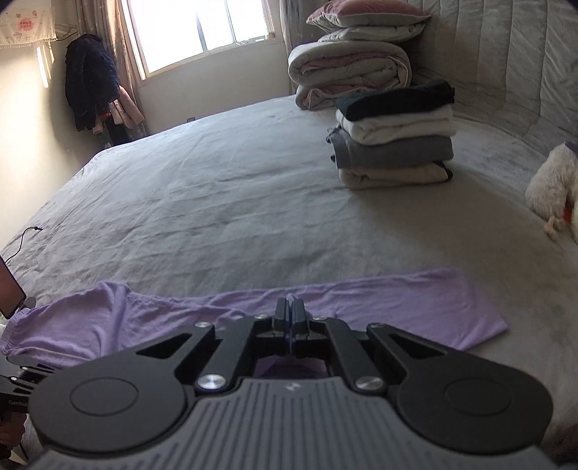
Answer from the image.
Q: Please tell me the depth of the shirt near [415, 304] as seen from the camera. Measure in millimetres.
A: 236
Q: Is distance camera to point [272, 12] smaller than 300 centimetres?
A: Yes.
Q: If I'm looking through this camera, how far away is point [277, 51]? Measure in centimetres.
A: 204.8
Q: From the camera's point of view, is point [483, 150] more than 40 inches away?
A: No.
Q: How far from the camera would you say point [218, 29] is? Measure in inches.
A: 76.5
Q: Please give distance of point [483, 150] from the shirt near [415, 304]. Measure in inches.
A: 18.0
